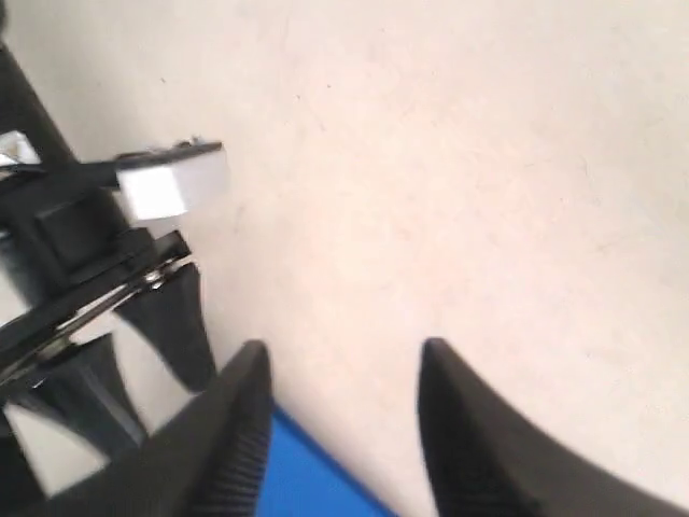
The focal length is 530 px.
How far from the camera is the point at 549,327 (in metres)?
0.293

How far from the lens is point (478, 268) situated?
30.6cm

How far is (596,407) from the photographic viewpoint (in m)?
0.284

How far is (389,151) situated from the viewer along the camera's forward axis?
326 millimetres

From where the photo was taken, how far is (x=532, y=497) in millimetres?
62

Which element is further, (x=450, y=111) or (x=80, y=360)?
(x=450, y=111)

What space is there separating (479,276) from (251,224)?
0.150 meters

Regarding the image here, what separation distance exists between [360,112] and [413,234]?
8.4 centimetres

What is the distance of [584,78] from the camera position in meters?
0.296

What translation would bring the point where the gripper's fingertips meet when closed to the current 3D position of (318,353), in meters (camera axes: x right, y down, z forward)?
(-0.015, 0.042, 0.211)

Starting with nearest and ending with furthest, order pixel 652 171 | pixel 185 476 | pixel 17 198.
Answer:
pixel 185 476
pixel 17 198
pixel 652 171

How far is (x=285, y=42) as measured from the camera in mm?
351

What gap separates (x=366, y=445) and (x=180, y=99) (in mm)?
261

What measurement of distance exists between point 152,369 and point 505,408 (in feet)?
1.073

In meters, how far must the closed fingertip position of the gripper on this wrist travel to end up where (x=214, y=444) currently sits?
0.047

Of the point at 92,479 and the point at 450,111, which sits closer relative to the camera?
the point at 92,479

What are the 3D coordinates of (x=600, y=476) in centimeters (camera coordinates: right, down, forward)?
(3.2, 3.0, 6.7)

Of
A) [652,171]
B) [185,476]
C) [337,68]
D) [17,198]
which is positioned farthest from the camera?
[337,68]

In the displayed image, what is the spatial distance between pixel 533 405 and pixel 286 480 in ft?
0.505

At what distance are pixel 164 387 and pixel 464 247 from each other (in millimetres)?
222

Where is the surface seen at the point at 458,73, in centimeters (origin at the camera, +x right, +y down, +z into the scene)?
(6.8, -9.6, 31.6)

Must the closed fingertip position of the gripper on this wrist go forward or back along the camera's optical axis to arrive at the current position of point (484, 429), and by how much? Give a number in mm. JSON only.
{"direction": "back", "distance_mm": 40}

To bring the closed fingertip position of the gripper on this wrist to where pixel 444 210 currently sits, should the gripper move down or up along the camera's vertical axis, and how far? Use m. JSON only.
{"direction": "up", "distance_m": 0.047}

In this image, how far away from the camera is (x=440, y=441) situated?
0.095 m

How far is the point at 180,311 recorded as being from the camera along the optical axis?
0.879 feet

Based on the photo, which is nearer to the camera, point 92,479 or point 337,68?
point 92,479

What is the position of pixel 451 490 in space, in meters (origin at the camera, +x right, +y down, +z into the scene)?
(0.018, 0.042, 0.089)
